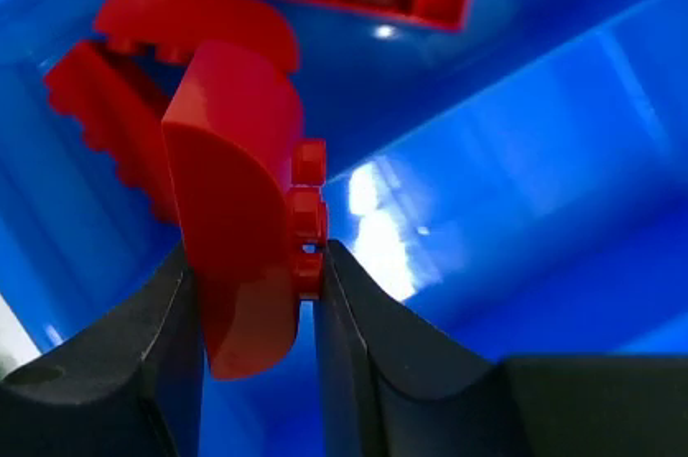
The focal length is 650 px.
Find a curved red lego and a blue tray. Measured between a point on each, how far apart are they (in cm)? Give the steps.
Curved red lego: at (232, 124), depth ≈ 10.7 cm
Blue tray: at (562, 181), depth ≈ 23.0 cm
Gap across the image ≈ 11.1 cm
Depth gap = 23.0 - 10.7 = 12.3 cm
Distance = √(gap across the image² + depth gap²) = √(11.1² + 12.3²) = 16.6 cm
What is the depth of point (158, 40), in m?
0.191
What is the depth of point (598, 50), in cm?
22.2
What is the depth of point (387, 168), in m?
0.232
